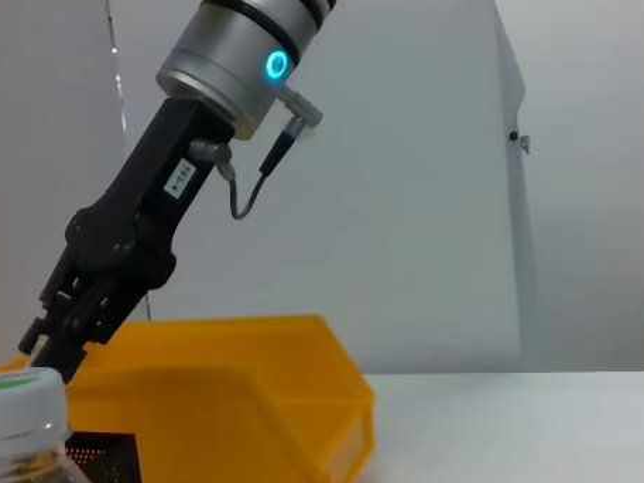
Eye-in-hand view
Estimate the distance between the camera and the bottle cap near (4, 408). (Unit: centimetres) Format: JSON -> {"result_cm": 23.4}
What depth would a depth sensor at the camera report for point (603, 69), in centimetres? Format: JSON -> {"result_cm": 267.0}
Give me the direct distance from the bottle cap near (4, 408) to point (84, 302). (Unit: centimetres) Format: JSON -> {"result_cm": 20.3}
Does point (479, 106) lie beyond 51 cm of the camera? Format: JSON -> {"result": true}
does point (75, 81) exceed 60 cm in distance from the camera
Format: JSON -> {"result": true}
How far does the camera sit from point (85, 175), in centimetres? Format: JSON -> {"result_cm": 84.5}
